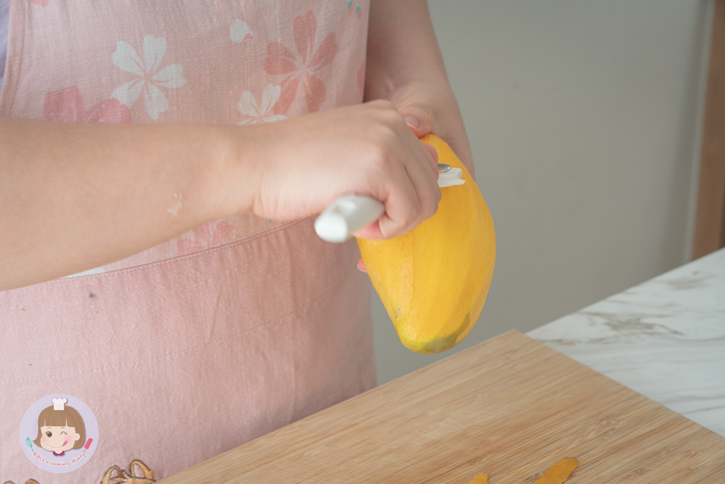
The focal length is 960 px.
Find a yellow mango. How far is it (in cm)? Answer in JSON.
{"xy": [438, 267], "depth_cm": 89.1}
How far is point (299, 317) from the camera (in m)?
1.132
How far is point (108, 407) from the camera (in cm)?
102.8
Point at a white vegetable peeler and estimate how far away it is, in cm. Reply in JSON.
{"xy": [367, 210], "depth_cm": 78.5}
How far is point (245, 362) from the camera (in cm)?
109.4
